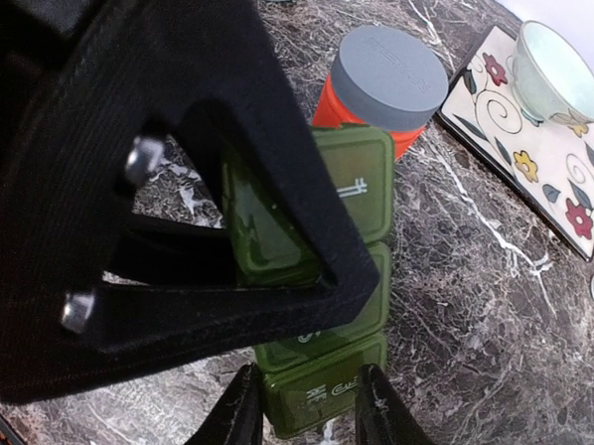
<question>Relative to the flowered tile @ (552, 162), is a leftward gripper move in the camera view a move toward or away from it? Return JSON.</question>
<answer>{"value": "away from"}</answer>
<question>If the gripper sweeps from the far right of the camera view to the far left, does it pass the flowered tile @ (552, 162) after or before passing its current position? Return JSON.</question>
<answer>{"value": "before"}</answer>
